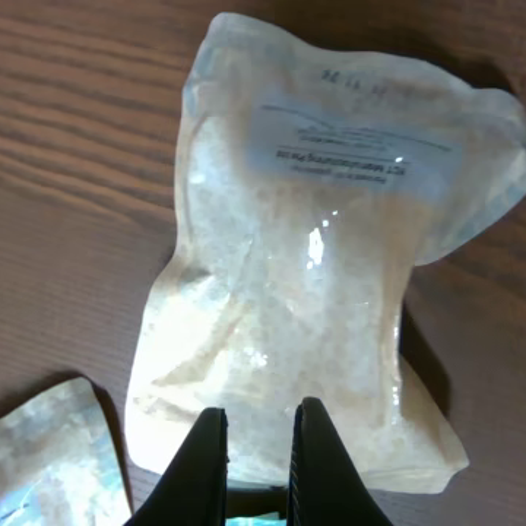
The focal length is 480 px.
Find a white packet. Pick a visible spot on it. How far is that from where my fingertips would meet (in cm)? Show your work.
Where the fingertips would meet: at (226, 431), depth: about 9.5 cm
White packet: at (355, 161), depth: about 16.2 cm
Ahead = object depth - fingertip depth = 16.2 - 9.5 = 6.7 cm
Right of the fingertips: about 4.3 cm
Down from the fingertips: about -6.9 cm
Straight-line distance = sqrt(ahead^2 + right^2 + down^2) = sqrt(6.7^2 + 4.3^2 + (-6.9)^2) = 10.5 cm
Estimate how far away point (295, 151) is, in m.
0.169
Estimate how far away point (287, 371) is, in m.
0.191
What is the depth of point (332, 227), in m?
0.167
